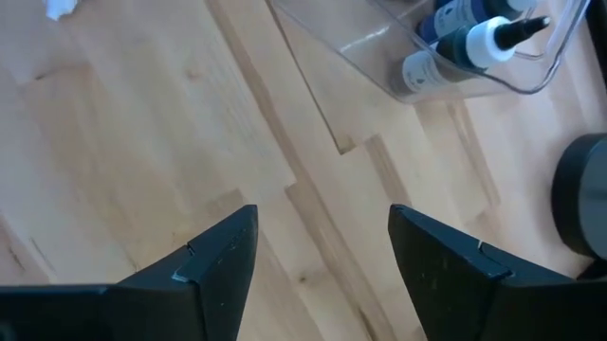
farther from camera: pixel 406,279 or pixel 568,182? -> It's pixel 568,182.
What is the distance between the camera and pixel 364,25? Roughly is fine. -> I'd say 10 in.
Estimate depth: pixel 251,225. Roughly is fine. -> Roughly 4 in.
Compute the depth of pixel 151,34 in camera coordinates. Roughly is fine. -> Maybe 8 in.
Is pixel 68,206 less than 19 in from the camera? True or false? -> True.
